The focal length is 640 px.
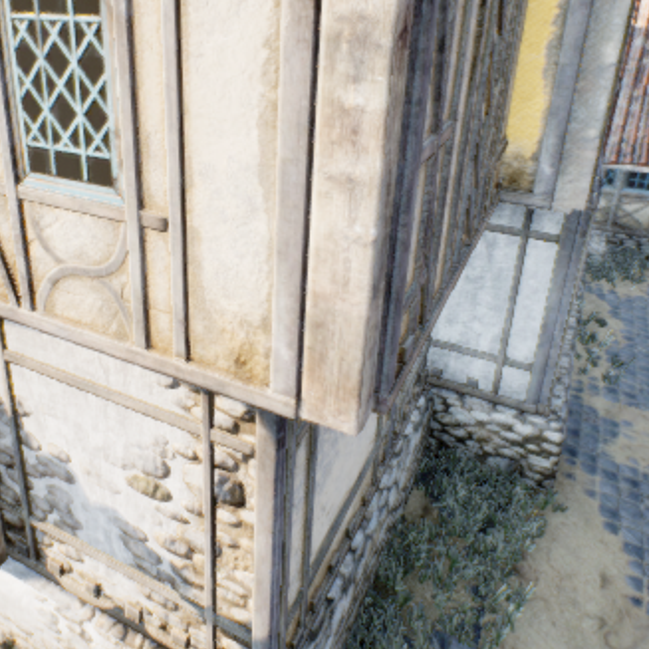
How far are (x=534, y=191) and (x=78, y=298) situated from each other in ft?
16.8

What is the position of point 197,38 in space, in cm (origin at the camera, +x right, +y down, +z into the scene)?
(-63, -143, 294)

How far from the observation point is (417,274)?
13.0ft

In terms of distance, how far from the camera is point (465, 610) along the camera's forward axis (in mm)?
7638

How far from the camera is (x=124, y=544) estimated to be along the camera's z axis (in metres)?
5.46

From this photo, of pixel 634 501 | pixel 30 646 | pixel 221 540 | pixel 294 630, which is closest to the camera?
pixel 221 540

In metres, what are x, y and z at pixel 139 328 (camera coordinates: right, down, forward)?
(-1.18, 0.02, 3.93)

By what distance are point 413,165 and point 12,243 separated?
9.12ft

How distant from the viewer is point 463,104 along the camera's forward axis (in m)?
4.25

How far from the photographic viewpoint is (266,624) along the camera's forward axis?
16.5ft

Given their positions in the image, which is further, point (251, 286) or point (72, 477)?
point (72, 477)

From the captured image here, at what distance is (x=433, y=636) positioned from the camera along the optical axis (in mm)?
7392

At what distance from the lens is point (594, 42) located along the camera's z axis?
6.42 m

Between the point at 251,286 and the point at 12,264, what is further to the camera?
the point at 12,264

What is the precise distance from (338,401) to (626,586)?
6111 millimetres

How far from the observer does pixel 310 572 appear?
5739mm

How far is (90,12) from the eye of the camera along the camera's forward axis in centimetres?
308

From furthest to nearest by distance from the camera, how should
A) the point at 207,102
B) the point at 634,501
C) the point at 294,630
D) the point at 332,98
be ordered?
the point at 634,501
the point at 294,630
the point at 207,102
the point at 332,98

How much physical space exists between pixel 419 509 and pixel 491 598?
133cm

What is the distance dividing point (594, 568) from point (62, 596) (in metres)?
5.97

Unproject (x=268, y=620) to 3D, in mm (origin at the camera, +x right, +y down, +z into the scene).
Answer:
(-461, 2120, 5006)

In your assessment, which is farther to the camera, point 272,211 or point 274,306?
point 274,306

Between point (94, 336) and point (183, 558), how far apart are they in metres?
2.08
